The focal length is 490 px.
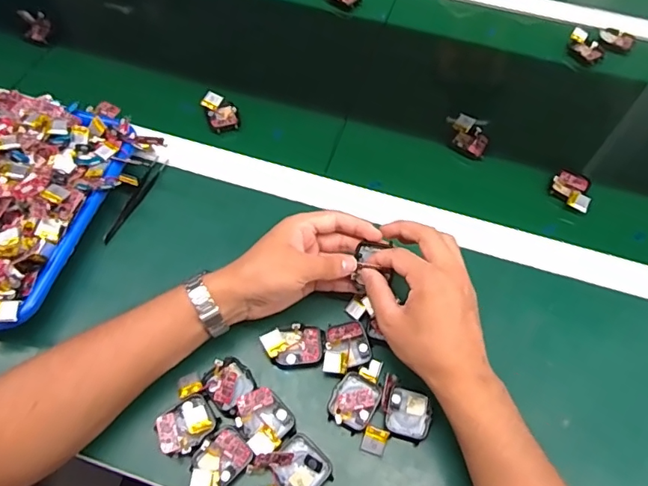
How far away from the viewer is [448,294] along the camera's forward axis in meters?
0.378

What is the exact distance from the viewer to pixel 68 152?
0.513 m

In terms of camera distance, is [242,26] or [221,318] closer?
[221,318]

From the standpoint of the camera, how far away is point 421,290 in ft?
1.232

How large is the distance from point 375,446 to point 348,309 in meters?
0.123

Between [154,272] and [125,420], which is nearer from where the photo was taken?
[125,420]

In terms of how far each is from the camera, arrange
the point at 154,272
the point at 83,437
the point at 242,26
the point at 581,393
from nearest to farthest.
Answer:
the point at 83,437 → the point at 581,393 → the point at 154,272 → the point at 242,26

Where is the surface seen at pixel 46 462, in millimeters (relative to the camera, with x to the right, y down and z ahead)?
(-205, 162, 363)

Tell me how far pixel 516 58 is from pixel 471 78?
0.112 meters

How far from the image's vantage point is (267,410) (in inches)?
16.29

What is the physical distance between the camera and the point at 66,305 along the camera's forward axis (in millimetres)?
464

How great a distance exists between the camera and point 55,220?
1.516 ft

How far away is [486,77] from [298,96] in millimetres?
570

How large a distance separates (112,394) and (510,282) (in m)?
0.383

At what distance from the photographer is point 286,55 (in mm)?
1470

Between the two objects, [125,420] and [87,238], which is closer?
[125,420]

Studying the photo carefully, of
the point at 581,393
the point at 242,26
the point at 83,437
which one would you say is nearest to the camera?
the point at 83,437

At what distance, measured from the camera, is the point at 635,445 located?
420 millimetres

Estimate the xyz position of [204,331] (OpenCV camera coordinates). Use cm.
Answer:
(-10.0, 7.5, 41.4)

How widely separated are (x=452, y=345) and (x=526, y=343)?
143 mm

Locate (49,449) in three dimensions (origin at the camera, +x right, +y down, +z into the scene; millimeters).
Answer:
(-201, 152, 361)

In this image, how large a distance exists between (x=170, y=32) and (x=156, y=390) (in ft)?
4.071

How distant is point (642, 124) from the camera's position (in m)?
0.817
